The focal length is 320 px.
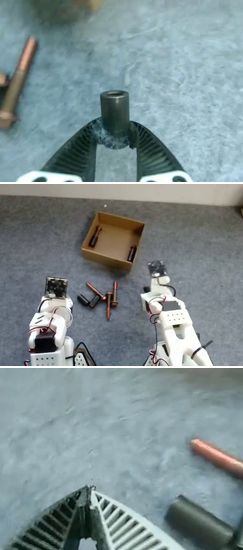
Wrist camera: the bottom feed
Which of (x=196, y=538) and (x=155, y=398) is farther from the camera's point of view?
(x=155, y=398)

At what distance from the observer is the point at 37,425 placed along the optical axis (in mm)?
227

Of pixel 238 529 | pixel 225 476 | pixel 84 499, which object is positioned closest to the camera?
pixel 84 499

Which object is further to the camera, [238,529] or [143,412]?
[143,412]

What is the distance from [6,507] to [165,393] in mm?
131

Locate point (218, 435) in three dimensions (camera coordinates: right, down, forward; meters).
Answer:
(0.061, -0.015, 0.203)

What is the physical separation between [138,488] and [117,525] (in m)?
0.090

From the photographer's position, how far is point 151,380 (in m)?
0.226

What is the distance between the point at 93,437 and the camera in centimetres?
21.6

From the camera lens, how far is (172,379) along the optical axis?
8.82 inches

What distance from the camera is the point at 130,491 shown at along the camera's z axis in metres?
0.197

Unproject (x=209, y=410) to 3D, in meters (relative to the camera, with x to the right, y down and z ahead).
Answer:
(0.057, -0.032, 0.210)

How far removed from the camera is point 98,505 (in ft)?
0.392

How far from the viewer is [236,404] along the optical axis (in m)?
0.209

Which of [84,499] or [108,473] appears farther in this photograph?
[108,473]

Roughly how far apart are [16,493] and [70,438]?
0.052 m

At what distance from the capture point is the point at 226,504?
186 millimetres

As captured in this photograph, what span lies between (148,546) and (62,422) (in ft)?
0.480

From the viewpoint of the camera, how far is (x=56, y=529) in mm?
107

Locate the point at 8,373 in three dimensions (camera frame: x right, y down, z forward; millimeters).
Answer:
(-91, -69, 251)

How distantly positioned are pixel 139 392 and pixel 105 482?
0.070 m

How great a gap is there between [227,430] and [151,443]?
4.8 centimetres

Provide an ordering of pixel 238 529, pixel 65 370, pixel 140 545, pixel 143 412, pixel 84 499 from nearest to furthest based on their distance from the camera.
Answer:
pixel 140 545
pixel 84 499
pixel 238 529
pixel 143 412
pixel 65 370
